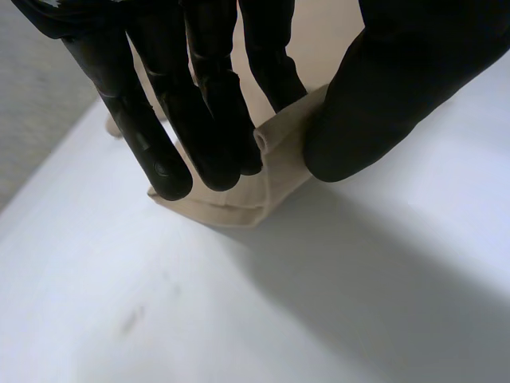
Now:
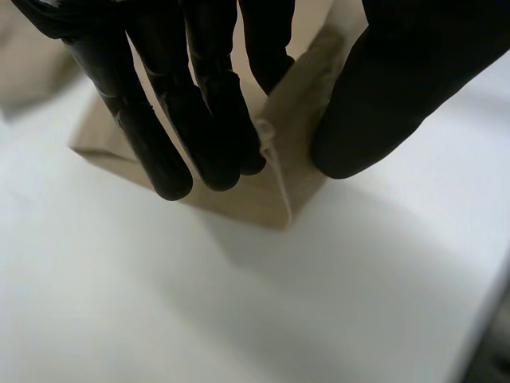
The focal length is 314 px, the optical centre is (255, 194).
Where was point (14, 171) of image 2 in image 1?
[169, 254]
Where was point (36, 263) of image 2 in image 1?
[179, 372]
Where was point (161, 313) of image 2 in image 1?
out of view
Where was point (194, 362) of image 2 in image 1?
out of view
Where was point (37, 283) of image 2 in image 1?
out of view
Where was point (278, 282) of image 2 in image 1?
out of view
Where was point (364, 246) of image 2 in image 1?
out of view
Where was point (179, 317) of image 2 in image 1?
out of view
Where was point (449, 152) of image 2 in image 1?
out of view
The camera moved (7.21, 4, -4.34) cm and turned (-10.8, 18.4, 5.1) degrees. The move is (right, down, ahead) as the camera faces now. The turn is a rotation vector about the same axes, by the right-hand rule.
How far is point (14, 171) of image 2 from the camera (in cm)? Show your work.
In image 1: (169, 254)
Lens distortion: small
With the camera's turn undone = (169, 254) rotated by (10.8, -18.4, -5.1) degrees = (53, 211)
Disparity in y = 211 - 171 = 40 px
Pixels from centre = 211 - 194 = 17 px
Depth = (focal length · move down - pixels from centre · move ahead) / disparity = (314 · 4 - 17 · (-4.34)) / 40 = (1256 - (-73.78)) / 40 = 1329.78 / 40 = 33.2 cm
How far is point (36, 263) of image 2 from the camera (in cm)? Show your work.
In image 1: (179, 372)
Lens distortion: small
With the camera's turn undone = (179, 372) rotated by (10.8, -18.4, -5.1) degrees = (87, 328)
Disparity in y = 328 - 263 = 65 px
Pixels from centre = 328 - 194 = 134 px
Depth = (focal length · move down - pixels from centre · move ahead) / disparity = (314 · 4 - 134 · (-4.34)) / 65 = (1256 - (-581.56)) / 65 = 1837.56 / 65 = 28.3 cm
